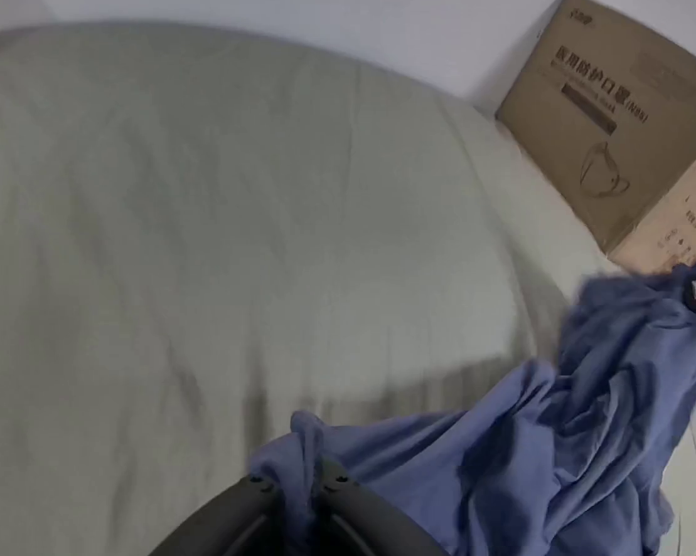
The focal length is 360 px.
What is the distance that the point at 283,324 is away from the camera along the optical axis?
0.243 metres

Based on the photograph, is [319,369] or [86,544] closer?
[86,544]

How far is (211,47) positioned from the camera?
0.572 meters

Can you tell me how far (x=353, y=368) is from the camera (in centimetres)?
24.2

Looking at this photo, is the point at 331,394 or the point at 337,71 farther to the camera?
the point at 337,71

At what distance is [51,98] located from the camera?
12.49 inches

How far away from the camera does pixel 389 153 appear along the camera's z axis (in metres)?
0.481

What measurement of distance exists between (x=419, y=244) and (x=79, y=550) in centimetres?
37.4

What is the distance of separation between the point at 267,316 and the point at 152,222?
122 mm

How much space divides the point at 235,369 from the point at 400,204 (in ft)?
0.895

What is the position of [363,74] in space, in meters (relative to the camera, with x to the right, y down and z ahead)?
(0.045, -0.461, 0.731)

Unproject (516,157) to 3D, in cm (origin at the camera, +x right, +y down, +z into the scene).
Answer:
(41.0, -29.4, 78.2)

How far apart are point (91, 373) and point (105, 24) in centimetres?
88.0

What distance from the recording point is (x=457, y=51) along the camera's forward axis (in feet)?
2.807

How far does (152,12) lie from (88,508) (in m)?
0.973

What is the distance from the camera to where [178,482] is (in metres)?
0.153

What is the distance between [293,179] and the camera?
355mm

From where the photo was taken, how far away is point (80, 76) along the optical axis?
37.2 centimetres

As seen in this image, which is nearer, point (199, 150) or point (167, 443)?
point (167, 443)

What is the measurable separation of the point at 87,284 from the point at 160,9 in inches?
32.32

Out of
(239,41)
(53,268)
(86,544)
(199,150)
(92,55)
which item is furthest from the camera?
(239,41)

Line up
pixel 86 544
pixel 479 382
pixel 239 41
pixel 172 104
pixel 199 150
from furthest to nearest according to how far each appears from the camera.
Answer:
pixel 239 41 > pixel 172 104 > pixel 199 150 > pixel 479 382 > pixel 86 544

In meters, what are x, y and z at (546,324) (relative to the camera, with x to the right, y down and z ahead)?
(0.234, 0.049, 0.377)
